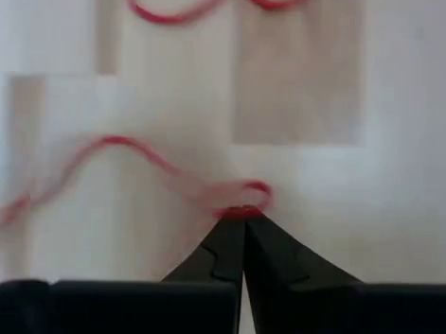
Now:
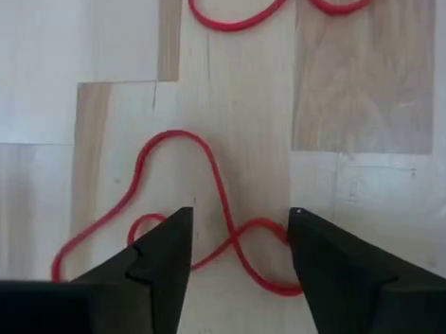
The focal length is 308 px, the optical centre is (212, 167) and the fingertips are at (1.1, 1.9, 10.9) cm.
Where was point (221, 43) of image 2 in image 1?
[158, 34]
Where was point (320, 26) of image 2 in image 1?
[257, 20]
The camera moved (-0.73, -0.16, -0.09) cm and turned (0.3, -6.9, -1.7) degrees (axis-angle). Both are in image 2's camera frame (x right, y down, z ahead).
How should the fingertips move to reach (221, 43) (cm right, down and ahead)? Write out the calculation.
In image 1: (158, 34)
Lens distortion: small
Corrected for the turn = (158, 34) rotated by (-0.3, 6.9, 1.7) degrees = (200, 37)
Disparity in x = 200 - 221 = -21 px
Pixels from centre = 200 - 212 = -12 px
Depth = (focal length × move right - pixels from centre × move ahead) / disparity = (308 × (-0.73) - (-12) × (-0.09)) / (-21) = (-224.84 - 1.08) / (-21) = -225.92 / (-21) = 10.8 cm
Right of the camera = (x - centre x) × depth / focal length = (221 - 212) × 10.8 / 308 = 0.3 cm
Down from the camera = (y - centre y) × depth / focal length = (43 - 167) × 10.8 / 308 = -4.3 cm
Offset = (right, down, depth) - fingertips = (0.3, -4.3, 10.8) - (1.1, 1.9, 10.9) = (-0.8, -6.2, -0.1) cm
If I closed now, would that point be between the fingertips? no
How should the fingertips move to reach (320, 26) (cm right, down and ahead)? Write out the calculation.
In image 1: (257, 20)
Lens distortion: small
Corrected for the turn = (257, 20) rotated by (-0.3, 6.9, 1.7) degrees = (300, 20)
Disparity in x = 300 - 320 = -20 px
Pixels from centre = 300 - 212 = 88 px
Depth = (focal length × move right - pixels from centre × move ahead) / disparity = (308 × (-0.73) - 88 × (-0.09)) / (-20) = (-224.84 - (-7.92)) / (-20) = -216.92 / (-20) = 10.8 cm
Right of the camera = (x - centre x) × depth / focal length = (320 - 212) × 10.8 / 308 = 3.8 cm
Down from the camera = (y - centre y) × depth / focal length = (26 - 167) × 10.8 / 308 = -4.9 cm
Offset = (right, down, depth) - fingertips = (3.8, -4.9, 10.8) - (1.1, 1.9, 10.9) = (2.7, -6.8, -0.1) cm
If I closed now, would that point be between the fingertips? no
